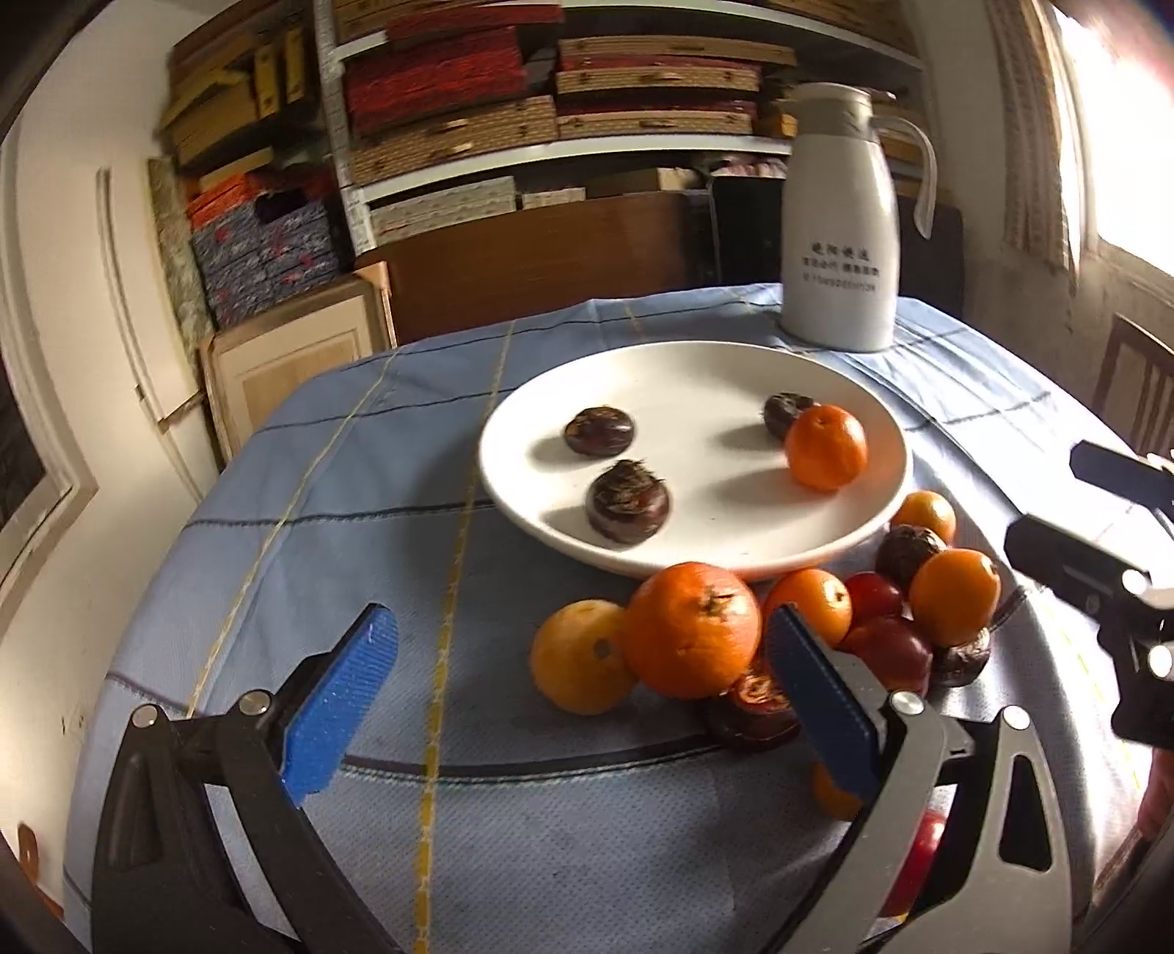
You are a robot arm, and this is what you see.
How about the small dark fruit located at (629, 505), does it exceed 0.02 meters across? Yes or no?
yes
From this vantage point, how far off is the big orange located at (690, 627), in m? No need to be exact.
0.12 meters
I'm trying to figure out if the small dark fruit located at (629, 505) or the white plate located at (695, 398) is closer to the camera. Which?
the small dark fruit
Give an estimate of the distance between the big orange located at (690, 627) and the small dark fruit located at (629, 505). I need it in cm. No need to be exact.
9 centimeters
